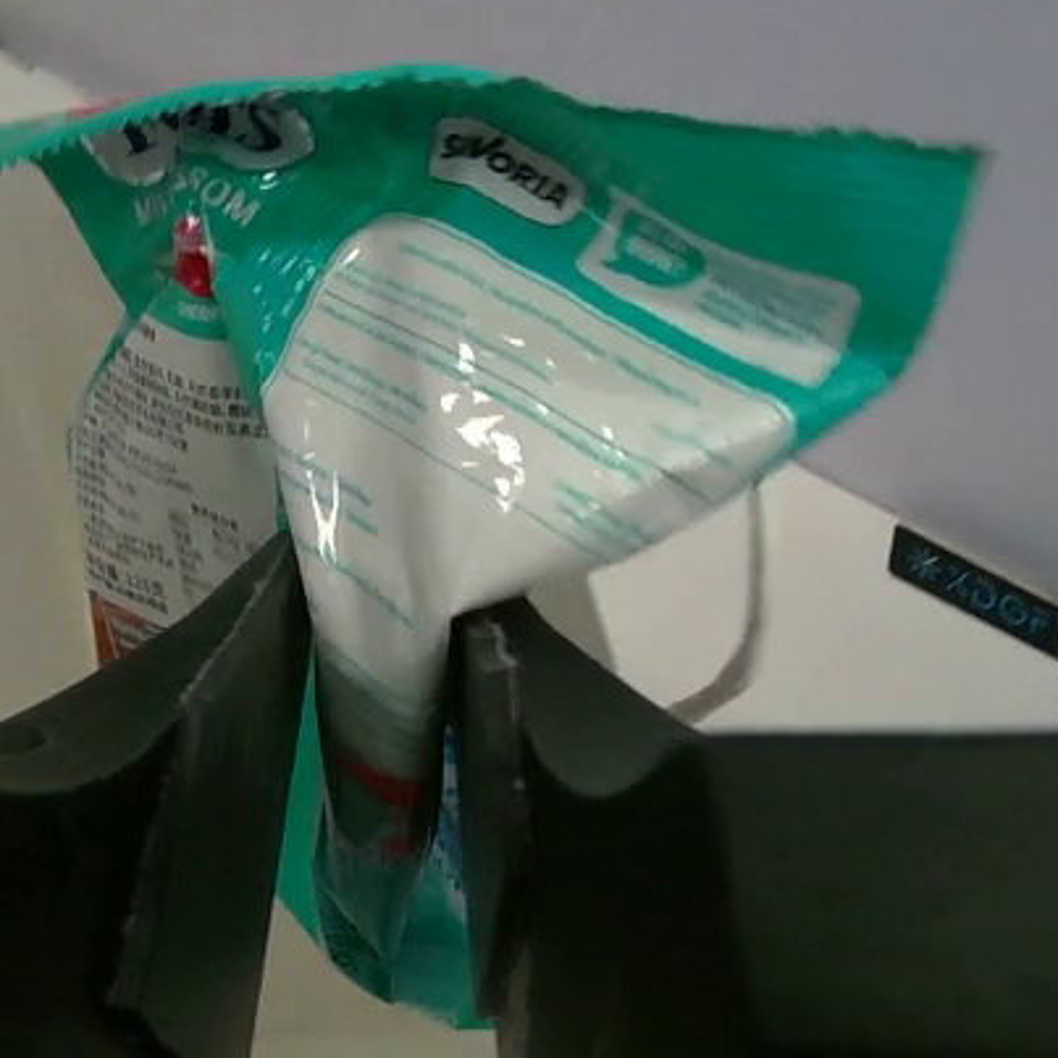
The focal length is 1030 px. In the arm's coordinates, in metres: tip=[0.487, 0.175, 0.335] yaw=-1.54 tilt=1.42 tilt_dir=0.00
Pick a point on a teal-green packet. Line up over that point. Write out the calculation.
Teal-green packet: at (500, 350)
Going straight down, the gripper lands at: (377, 557)
Error right in the image ≈ 0.005 m
Error up in the image ≈ 0.008 m
Image right, in the arm's axes = (cos(yaw), sin(yaw)) = (cos(-1.54), sin(-1.54)) = (0.031, -1.000)
Image up, in the arm's axes = (-sin(yaw), cos(yaw)) = (1.000, 0.031)
Move = error right * image right + error up * image up = 0.005 * (0.031, -1.000) + 0.008 * (1.000, 0.031) = (0.008, -0.005) m
Goal = tip + move = (0.487, 0.175) + (0.008, -0.005) = (0.495, 0.170) m
Length of the move = sqrt(0.008^2 + (-0.005)^2) = 0.009 m
Lined up before moving (within 0.02 m)? 0.009 < 0.02, so yes
